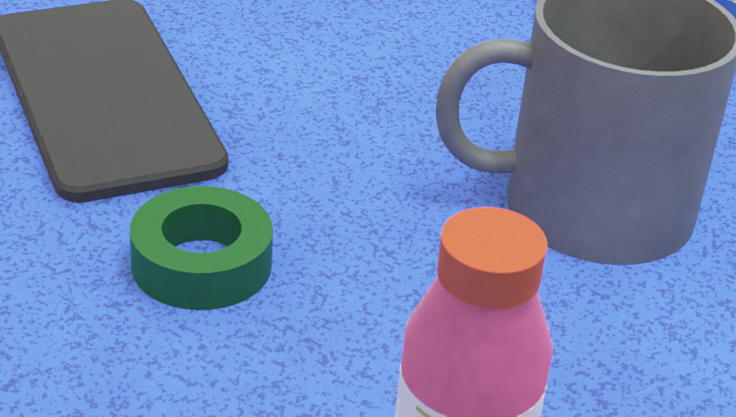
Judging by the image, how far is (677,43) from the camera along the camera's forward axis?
0.607 metres

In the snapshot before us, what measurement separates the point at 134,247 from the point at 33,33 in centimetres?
19.3

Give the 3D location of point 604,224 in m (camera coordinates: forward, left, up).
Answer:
(0.578, -0.098, -0.007)

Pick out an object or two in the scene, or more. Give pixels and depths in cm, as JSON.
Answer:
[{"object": "bottle", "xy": [480, 323], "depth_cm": 39.3}]

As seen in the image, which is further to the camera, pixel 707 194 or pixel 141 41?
pixel 141 41

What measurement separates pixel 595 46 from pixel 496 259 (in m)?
0.256

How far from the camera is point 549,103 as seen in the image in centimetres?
56.4

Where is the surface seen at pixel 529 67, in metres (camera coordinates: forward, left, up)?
(0.574, -0.066, 0.058)

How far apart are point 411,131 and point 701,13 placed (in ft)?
0.481

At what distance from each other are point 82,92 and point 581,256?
0.244m

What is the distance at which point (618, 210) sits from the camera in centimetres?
57.3

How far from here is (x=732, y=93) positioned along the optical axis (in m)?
0.710

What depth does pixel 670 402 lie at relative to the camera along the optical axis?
52.5cm

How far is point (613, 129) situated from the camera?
1.807ft

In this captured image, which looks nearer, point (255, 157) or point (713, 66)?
point (713, 66)

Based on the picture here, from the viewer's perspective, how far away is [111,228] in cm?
58.6

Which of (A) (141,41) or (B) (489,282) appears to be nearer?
(B) (489,282)

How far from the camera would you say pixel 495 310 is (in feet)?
1.284
